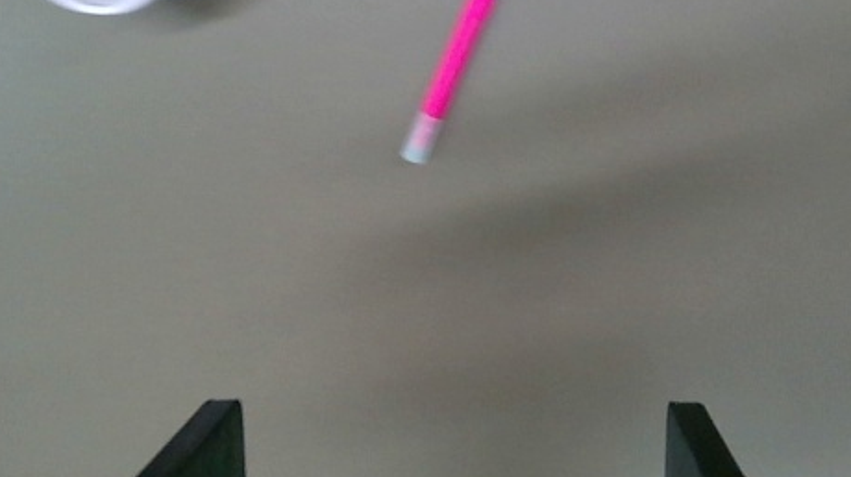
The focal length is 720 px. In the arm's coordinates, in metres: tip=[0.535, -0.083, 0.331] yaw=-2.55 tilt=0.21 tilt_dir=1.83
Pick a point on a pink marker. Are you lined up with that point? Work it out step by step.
Pink marker: pixel (452, 71)
Going straight down, the gripper lands at: (521, 98)
Error right in the picture ≈ -0.044 m
Error up in the picture ≈ 0.020 m
Picture right, in the arm's axes = (cos(yaw), sin(yaw)) = (cos(-2.55), sin(-2.55)) = (-0.830, -0.558)
Picture up, in the arm's axes = (-sin(yaw), cos(yaw)) = (0.558, -0.830)
Move = error right × picture right + error up × picture up = -0.044 × (-0.830, -0.558) + 0.020 × (0.558, -0.830) = (0.048, 0.008) m
Goal = tip + move = (0.535, -0.083) + (0.048, 0.008) = (0.583, -0.075) m
Distance to move = √(0.048² + 0.008²) = 0.049 m
Lined up (within 0.02 m)? 0.049 ≥ 0.02, so no
